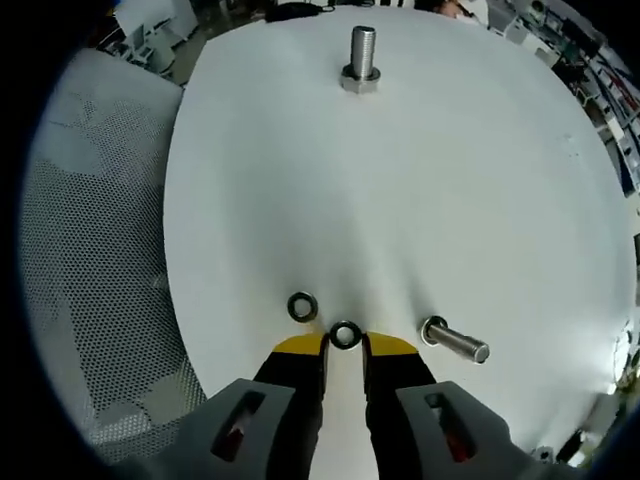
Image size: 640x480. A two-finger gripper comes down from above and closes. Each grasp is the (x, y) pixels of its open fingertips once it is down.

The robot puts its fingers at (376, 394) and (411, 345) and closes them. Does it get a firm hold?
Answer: No

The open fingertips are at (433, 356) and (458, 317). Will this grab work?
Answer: Yes

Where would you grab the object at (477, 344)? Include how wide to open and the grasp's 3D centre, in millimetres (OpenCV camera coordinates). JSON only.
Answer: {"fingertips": [[435, 365], [463, 312]], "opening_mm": 32, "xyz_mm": [59, 51, 89]}

